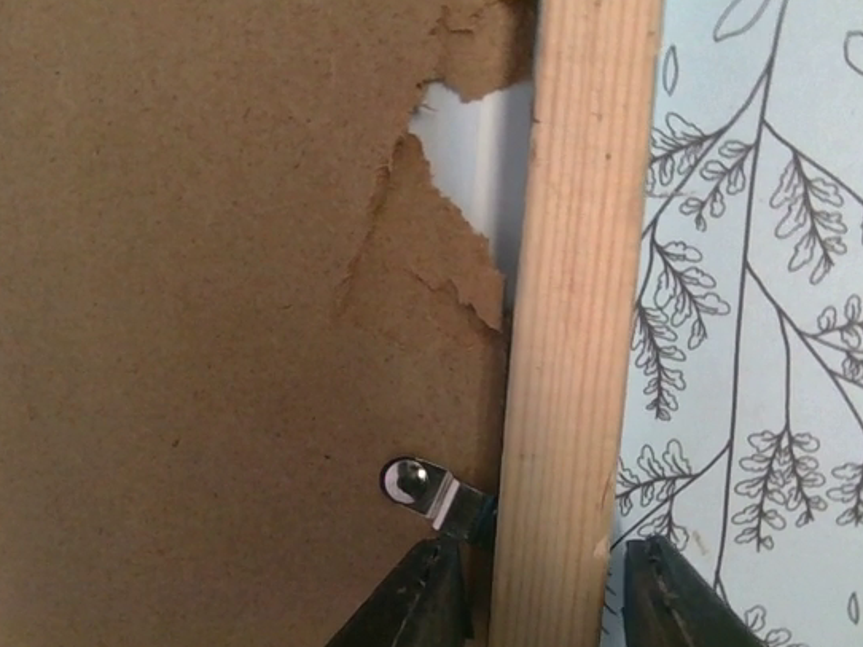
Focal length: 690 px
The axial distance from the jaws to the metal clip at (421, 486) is 1.3 cm.
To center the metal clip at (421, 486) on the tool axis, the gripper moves 1.9 cm to the left and 0.5 cm up.
